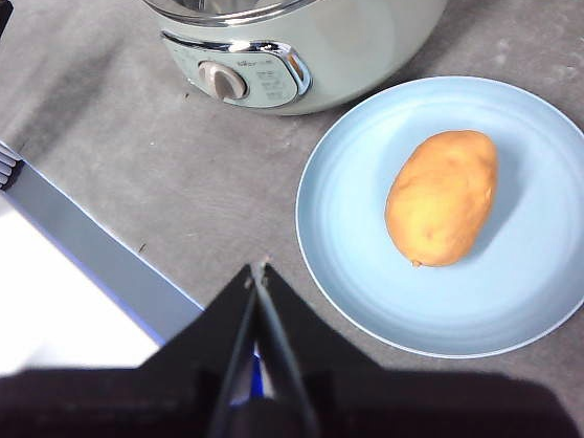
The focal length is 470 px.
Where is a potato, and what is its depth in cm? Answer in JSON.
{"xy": [441, 196], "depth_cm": 28.7}
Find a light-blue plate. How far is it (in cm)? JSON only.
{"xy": [487, 304], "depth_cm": 30.6}
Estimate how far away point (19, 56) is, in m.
0.607
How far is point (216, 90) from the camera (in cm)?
36.0
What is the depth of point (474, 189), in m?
0.287
